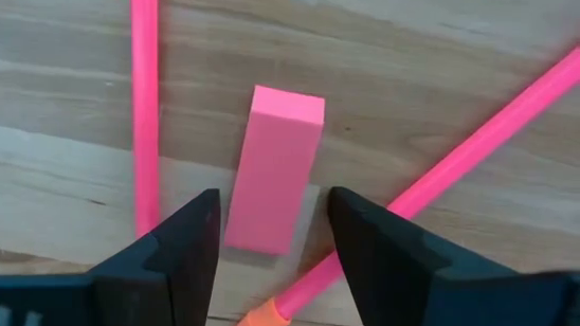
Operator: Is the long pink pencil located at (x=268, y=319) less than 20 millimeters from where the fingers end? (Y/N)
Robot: N
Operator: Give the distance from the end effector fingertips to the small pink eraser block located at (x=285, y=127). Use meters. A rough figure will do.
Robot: 0.03 meters
